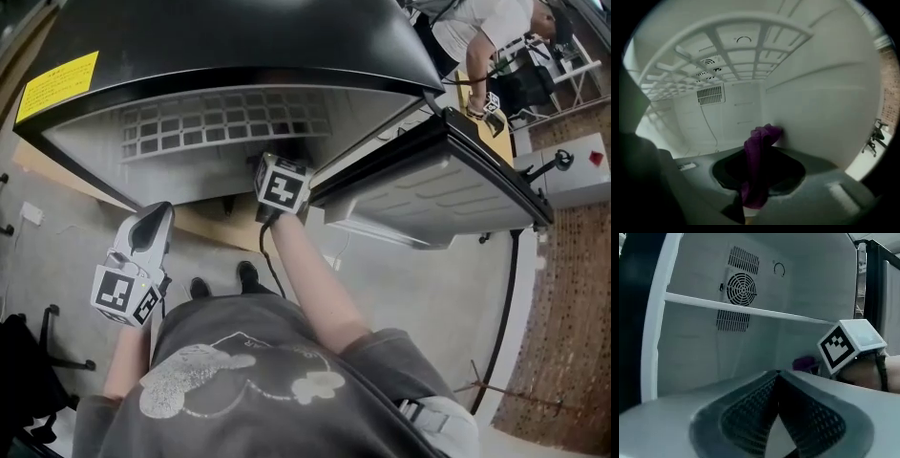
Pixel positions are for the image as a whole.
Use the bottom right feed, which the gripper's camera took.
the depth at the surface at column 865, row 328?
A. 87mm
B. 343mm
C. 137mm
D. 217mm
D. 217mm
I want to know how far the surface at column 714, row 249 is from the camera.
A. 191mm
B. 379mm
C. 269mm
C. 269mm
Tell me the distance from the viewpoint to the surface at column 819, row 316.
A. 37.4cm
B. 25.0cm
A. 37.4cm
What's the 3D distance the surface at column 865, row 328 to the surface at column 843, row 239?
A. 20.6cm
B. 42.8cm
A. 20.6cm
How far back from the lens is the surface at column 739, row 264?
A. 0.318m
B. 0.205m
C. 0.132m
A. 0.318m
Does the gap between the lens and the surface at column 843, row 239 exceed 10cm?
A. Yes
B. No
A. Yes
